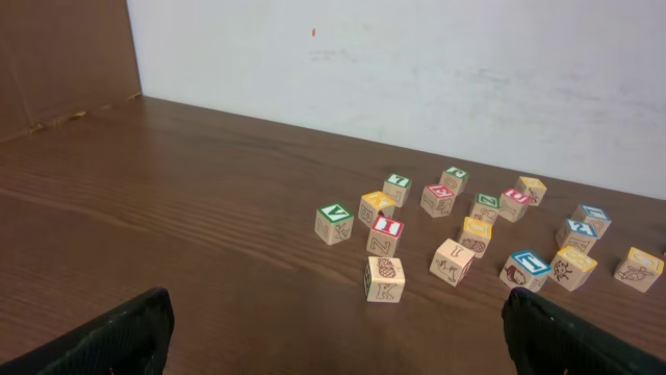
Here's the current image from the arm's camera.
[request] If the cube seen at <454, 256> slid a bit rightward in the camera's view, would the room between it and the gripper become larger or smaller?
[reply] larger
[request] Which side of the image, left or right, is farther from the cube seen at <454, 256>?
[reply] left
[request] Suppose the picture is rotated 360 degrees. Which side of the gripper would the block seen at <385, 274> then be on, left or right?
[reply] right
